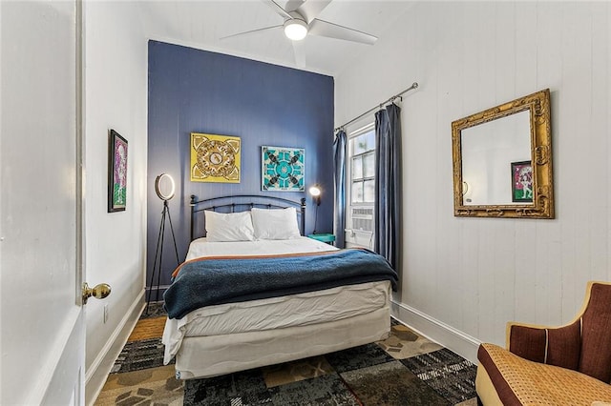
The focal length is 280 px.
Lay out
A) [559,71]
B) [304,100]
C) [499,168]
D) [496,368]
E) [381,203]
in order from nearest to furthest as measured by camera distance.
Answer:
[496,368] → [559,71] → [499,168] → [381,203] → [304,100]

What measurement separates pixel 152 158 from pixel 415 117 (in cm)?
318

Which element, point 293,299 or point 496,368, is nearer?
point 496,368

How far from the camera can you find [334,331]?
2094mm

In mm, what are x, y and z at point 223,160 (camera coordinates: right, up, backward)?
(-1133, 590, -3902)

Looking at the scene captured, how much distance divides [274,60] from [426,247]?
3337 mm

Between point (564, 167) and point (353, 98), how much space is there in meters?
2.79

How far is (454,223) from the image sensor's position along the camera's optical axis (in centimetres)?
242

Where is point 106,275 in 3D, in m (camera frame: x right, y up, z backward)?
(-1.47, -0.54, -2.08)

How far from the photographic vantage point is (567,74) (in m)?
1.68

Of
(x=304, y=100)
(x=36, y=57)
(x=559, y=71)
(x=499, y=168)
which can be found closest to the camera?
(x=36, y=57)

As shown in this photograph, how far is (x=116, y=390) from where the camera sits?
1827 mm

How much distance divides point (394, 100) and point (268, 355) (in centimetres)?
275

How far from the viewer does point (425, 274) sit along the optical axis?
2.71 metres

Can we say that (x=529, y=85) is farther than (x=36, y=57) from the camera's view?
Yes

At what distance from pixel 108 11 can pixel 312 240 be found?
2818mm

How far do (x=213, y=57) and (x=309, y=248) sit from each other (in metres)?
2.95

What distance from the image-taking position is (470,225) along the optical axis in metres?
2.28

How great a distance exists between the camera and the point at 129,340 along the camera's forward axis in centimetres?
252

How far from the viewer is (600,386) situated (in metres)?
1.22

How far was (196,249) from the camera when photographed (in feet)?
9.52

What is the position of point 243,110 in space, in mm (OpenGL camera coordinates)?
(-884, 1336, -4035)

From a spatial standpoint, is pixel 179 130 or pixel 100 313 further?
pixel 179 130
